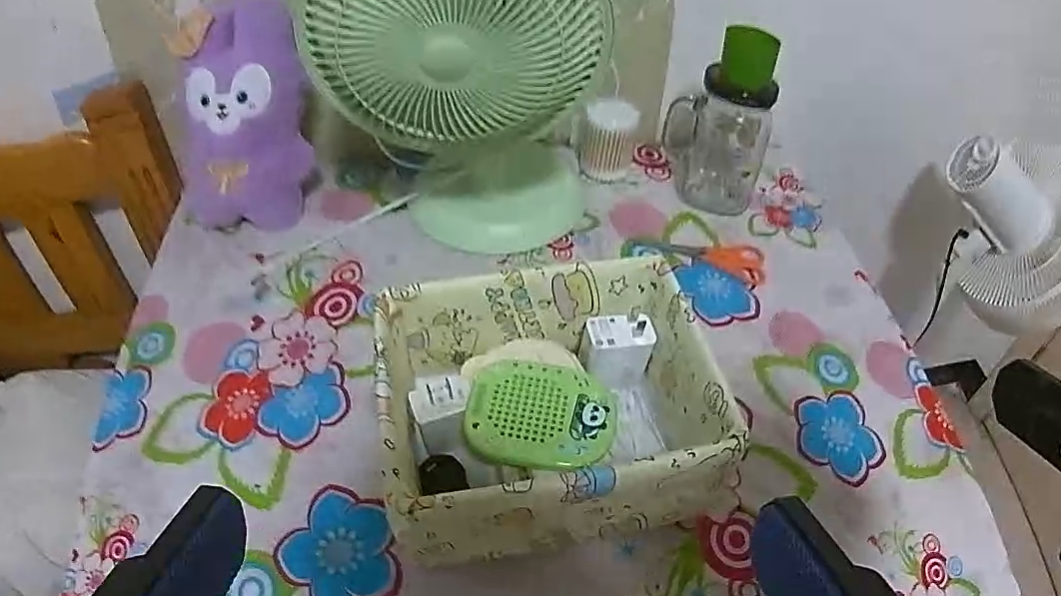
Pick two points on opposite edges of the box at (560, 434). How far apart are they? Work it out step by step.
True size ≈ 17.3 cm
Edge pixels: (537, 269), (575, 540)
Size in pixels = sqrt((575 - 537)^2 + (540 - 269)^2) = 274 px
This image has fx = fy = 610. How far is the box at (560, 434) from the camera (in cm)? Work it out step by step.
Depth = focal length * true size / size in pixels = 610 * 17.3 / 274 = 38.5 cm
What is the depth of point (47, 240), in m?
0.634
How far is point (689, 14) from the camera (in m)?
0.570
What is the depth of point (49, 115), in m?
0.544
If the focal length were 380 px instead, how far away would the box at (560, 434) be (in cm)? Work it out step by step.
Depth = focal length * true size / size in pixels = 380 * 17.3 / 274 = 24.0 cm
